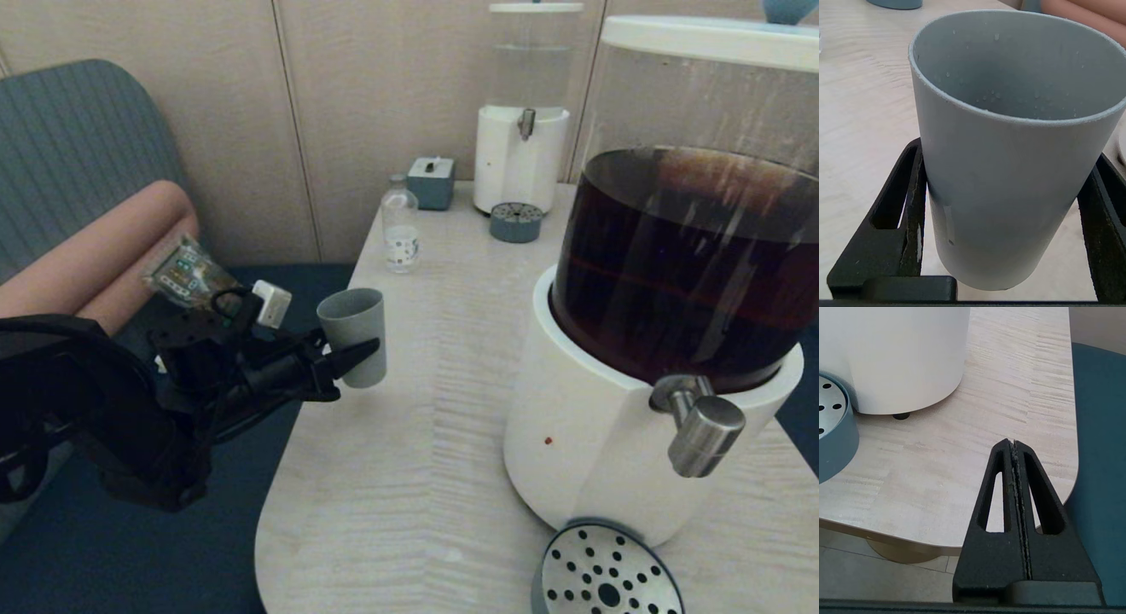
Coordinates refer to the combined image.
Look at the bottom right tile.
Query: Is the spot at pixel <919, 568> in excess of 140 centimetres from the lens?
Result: No.
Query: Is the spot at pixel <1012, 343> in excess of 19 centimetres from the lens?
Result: Yes.
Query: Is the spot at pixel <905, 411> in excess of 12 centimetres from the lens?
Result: Yes.
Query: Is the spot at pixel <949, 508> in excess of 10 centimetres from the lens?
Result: Yes.
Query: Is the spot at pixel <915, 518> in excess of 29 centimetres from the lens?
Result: No.
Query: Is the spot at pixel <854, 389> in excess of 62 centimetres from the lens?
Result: No.
